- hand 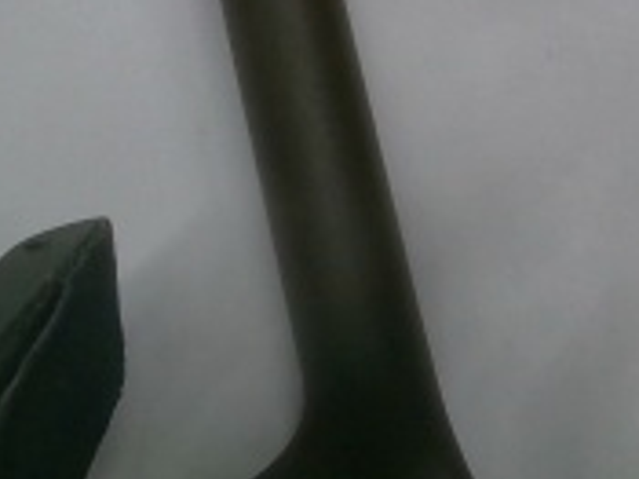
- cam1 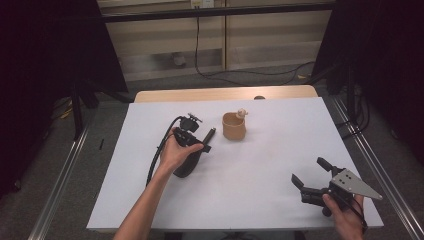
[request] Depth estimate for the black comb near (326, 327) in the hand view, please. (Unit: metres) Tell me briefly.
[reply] I'd say 0.111 meters.
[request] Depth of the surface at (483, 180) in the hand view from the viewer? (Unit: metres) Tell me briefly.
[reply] 0.135 meters.
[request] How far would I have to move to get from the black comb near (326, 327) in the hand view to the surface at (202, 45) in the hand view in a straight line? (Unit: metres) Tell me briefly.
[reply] About 0.053 meters, straight-line.
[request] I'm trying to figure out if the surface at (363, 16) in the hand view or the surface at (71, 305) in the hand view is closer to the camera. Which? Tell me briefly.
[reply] The surface at (71, 305) in the hand view.
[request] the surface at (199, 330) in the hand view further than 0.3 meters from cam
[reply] No.
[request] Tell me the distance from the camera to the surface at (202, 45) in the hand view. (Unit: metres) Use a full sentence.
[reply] The camera is 0.131 meters from the surface at (202, 45) in the hand view.
